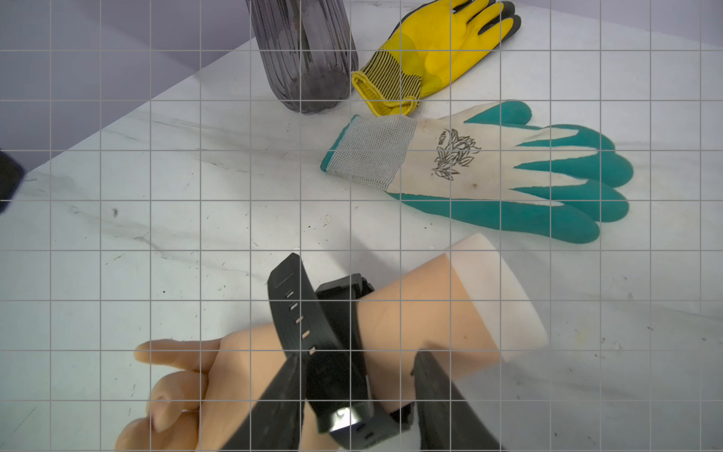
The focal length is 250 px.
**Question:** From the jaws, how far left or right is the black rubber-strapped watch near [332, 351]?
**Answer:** Left by 0.4 in.

